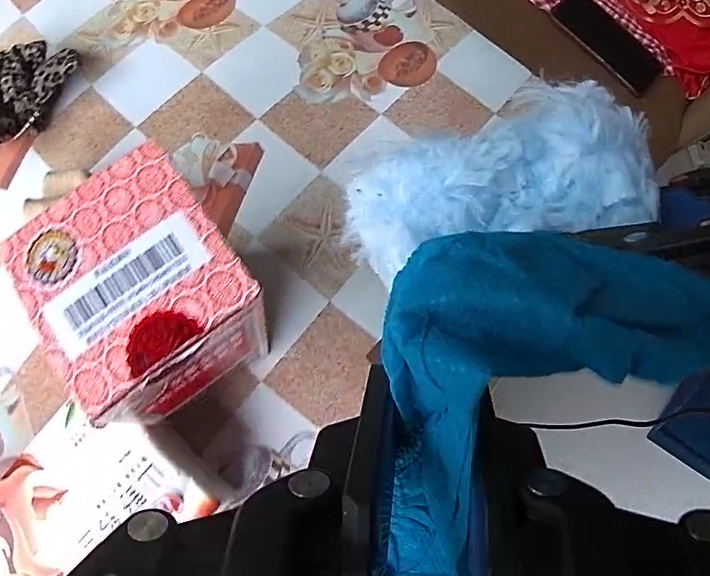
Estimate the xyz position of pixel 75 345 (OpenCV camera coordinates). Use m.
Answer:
(-0.095, 0.021, 0.160)

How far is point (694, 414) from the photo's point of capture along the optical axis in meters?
0.89

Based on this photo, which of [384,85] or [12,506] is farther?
[384,85]

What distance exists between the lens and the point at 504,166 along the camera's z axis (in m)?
0.16

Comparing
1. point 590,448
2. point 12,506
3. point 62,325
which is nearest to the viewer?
point 62,325

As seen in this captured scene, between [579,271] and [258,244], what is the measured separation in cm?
26.3

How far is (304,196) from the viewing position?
0.35m

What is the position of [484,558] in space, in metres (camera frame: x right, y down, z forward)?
(0.019, 0.042, 0.072)

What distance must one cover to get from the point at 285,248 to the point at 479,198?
0.20 metres

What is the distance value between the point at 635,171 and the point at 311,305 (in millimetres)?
218

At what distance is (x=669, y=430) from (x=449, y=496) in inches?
40.35

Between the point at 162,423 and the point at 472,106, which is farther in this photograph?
the point at 472,106

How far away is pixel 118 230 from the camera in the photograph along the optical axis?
173 millimetres

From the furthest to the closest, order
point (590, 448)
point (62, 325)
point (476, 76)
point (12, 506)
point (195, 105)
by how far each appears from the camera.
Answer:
point (590, 448) > point (476, 76) > point (195, 105) > point (12, 506) > point (62, 325)

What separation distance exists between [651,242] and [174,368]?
156 millimetres

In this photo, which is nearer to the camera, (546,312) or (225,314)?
(546,312)

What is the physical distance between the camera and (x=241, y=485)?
11.50 inches

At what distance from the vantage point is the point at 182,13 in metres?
0.37

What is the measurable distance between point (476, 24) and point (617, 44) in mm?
193

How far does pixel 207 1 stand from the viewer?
38.1 centimetres

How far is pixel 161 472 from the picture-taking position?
0.758 feet

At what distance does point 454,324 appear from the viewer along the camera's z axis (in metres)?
0.10

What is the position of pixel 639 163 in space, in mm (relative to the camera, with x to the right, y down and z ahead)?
(93, -41, 152)
